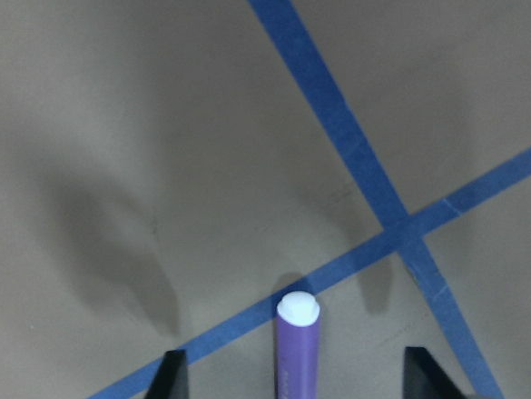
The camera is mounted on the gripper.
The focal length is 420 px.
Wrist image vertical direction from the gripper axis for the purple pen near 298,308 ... up
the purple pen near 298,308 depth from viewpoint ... 15 cm
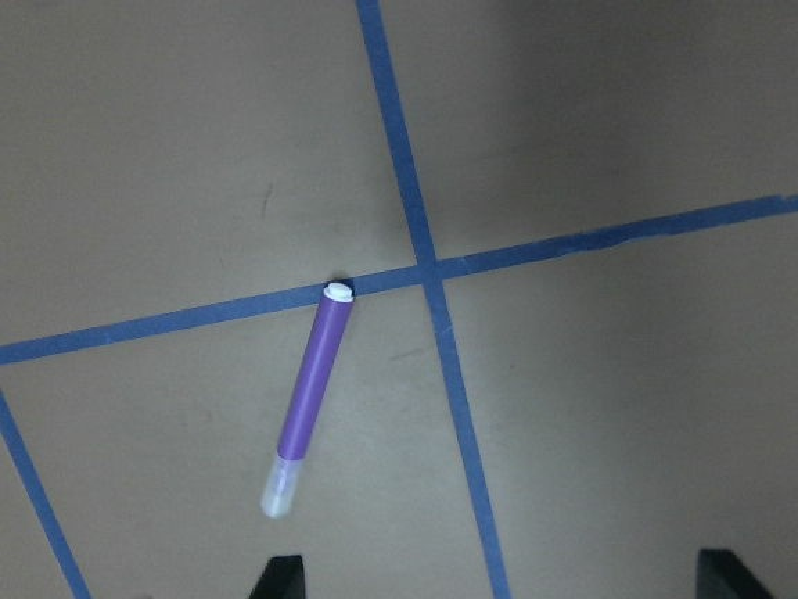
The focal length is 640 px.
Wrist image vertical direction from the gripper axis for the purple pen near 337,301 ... up
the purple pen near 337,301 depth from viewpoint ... 31 cm
